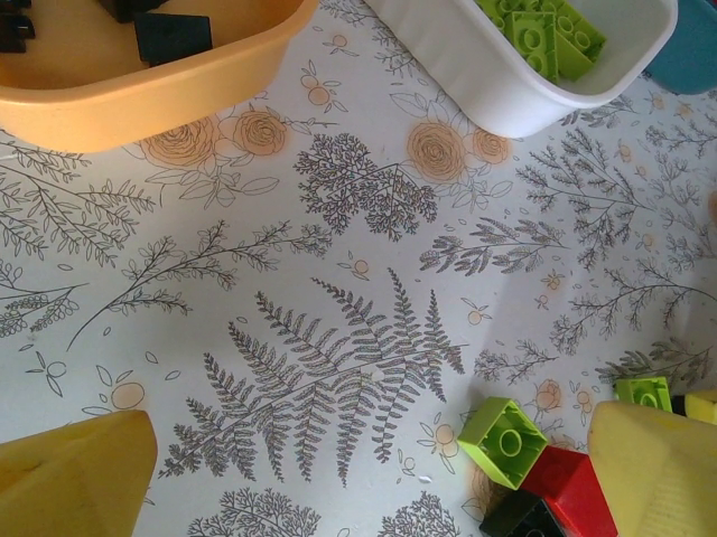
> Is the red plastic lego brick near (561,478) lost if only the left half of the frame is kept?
yes
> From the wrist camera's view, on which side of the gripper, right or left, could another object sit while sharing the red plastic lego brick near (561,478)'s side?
right
